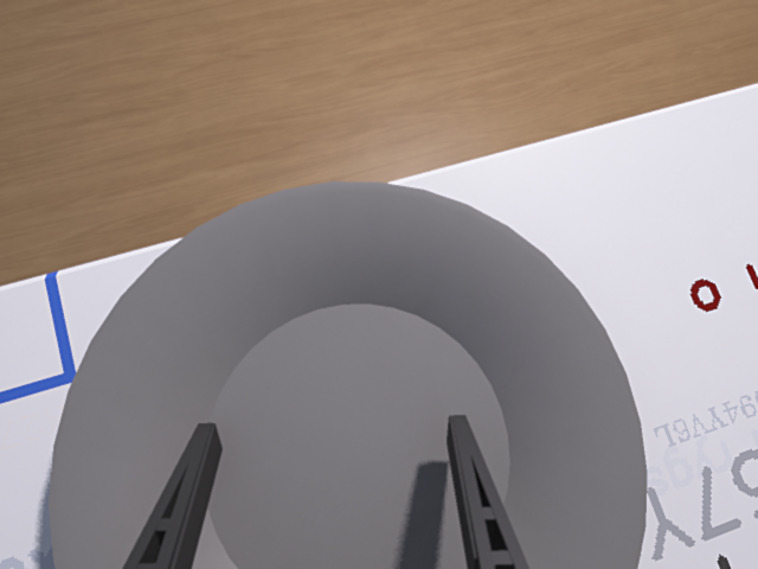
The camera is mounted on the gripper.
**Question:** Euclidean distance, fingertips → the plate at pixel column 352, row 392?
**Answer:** 0.5 inches

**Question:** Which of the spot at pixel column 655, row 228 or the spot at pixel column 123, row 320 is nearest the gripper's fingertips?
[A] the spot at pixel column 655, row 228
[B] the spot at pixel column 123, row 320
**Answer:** [B]

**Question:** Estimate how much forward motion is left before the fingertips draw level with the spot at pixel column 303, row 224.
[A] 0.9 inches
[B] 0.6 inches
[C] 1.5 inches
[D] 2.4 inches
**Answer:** [C]

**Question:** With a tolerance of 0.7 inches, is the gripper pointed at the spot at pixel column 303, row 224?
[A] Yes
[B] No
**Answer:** [B]

